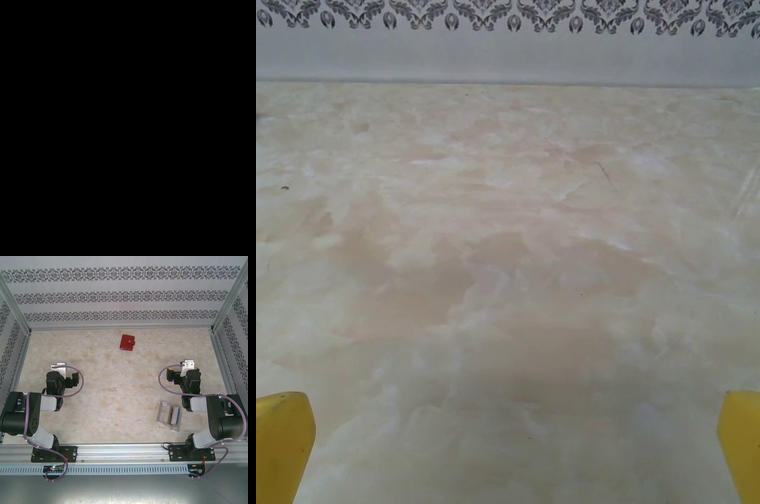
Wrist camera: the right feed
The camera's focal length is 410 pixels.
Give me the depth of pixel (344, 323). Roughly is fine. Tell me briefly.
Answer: That's 21 cm.
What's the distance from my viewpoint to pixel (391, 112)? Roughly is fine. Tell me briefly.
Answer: The camera is 36 cm from pixel (391, 112).
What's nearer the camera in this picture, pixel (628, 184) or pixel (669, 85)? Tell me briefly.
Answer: It looks like pixel (628, 184) is nearer.
